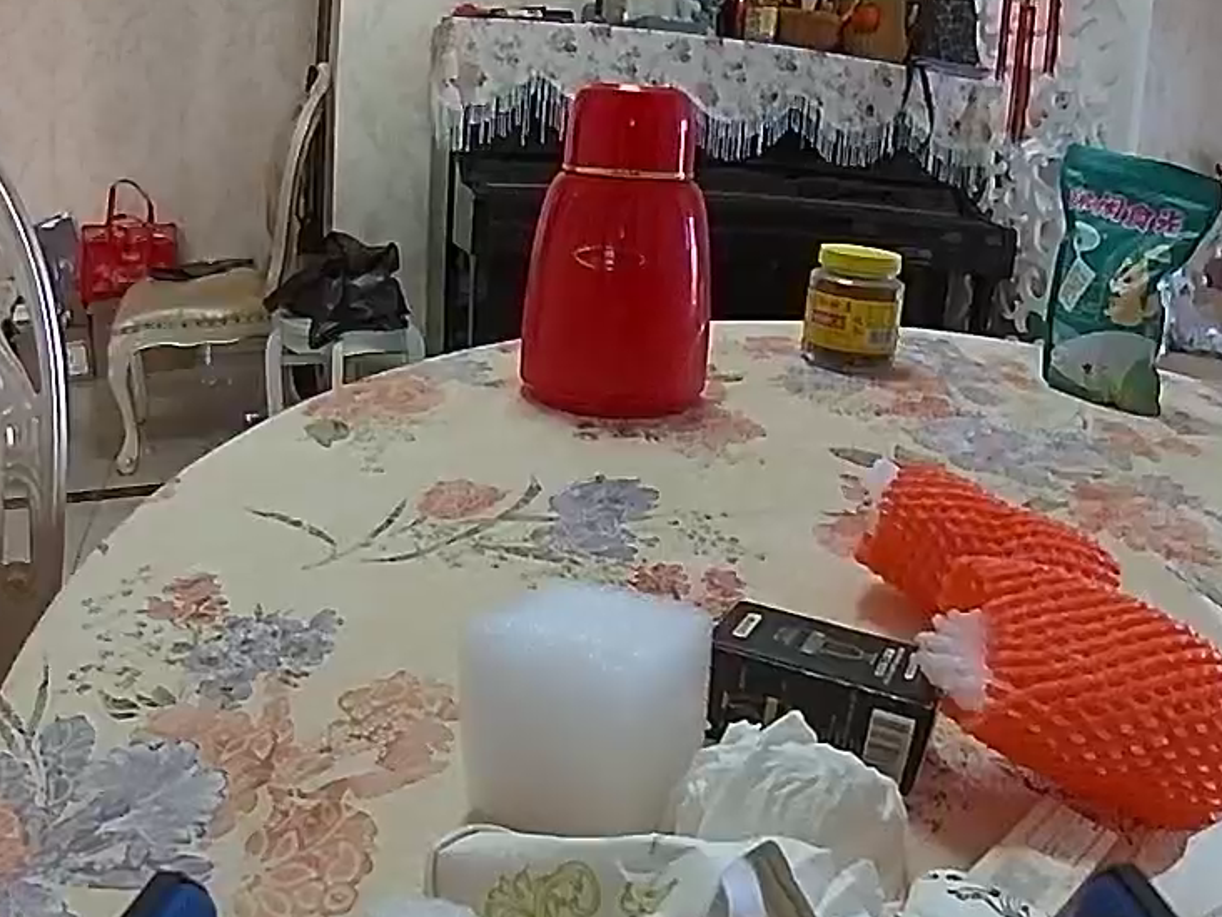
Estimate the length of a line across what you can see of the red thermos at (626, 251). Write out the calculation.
Physical size ≈ 12.5 cm
Edges: (531, 251), (708, 251)
Size in the image = 708 - 531 = 177 px
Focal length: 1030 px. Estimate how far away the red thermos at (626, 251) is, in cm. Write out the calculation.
Distance = focal length · physical size / size in the image = 1030 · 12.5 / 177 = 72.7 cm
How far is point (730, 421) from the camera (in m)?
0.737
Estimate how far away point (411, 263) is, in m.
2.616
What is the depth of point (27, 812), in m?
0.294
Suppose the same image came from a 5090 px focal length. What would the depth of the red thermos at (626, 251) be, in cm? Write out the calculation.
Distance = focal length · physical size / size in the image = 5090 · 12.5 / 177 = 359.5 cm
